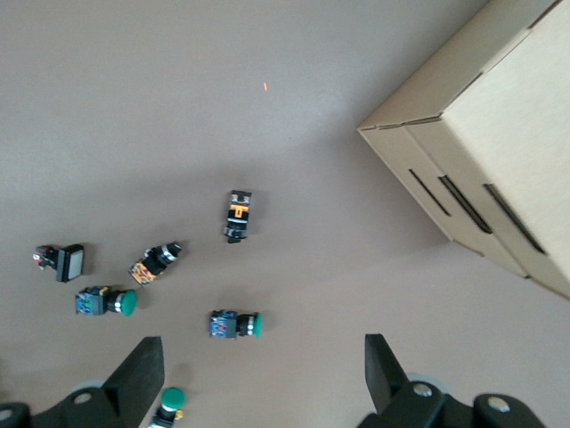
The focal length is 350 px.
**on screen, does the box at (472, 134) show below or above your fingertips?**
above

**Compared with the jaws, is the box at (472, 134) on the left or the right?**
right

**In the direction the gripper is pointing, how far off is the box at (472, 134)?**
11.9 centimeters

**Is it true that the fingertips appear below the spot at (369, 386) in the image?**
no

